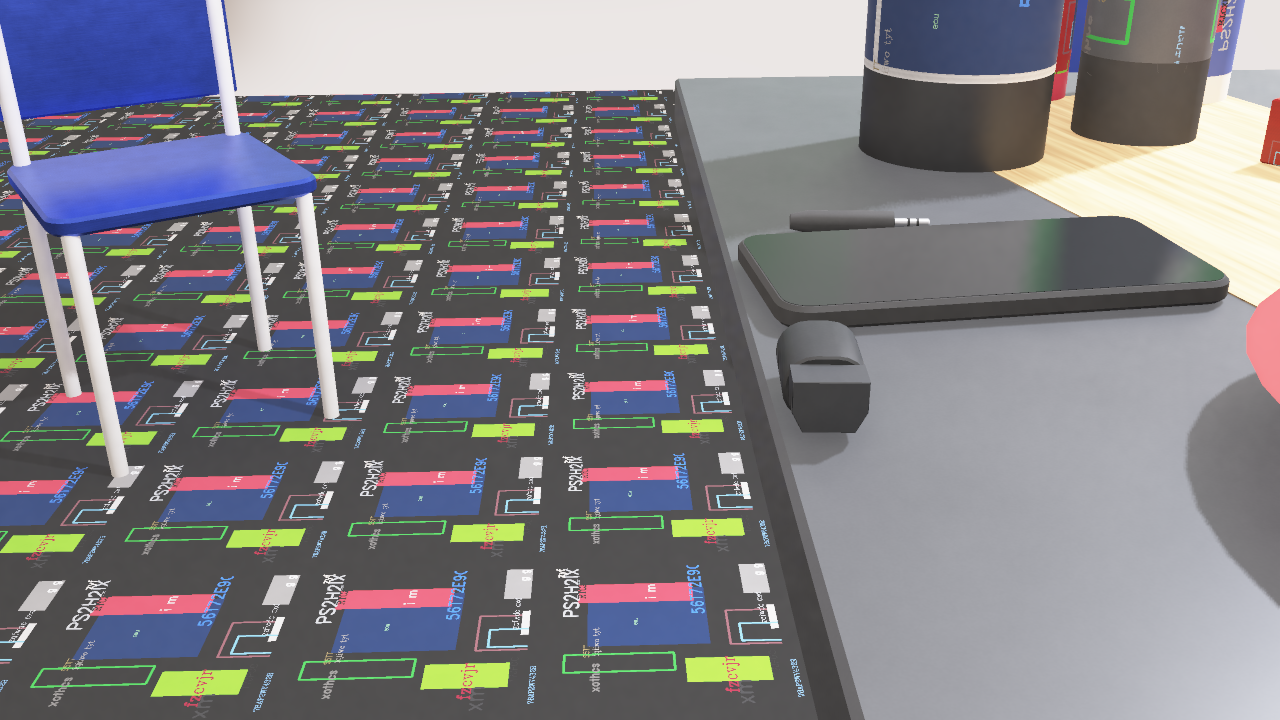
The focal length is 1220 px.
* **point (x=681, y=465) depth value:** 2.099 metres
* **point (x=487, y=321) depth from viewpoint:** 2.697 metres
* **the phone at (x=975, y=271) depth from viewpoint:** 0.412 metres
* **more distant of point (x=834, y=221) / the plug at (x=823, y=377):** point (x=834, y=221)
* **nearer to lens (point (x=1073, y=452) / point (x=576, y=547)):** point (x=1073, y=452)
